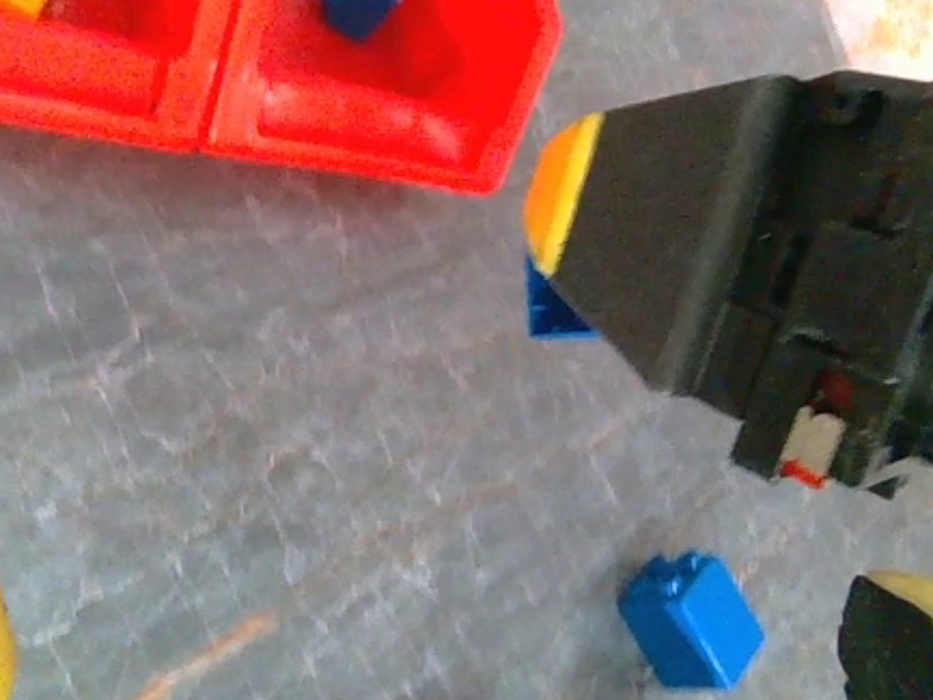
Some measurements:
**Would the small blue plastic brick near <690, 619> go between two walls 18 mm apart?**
No

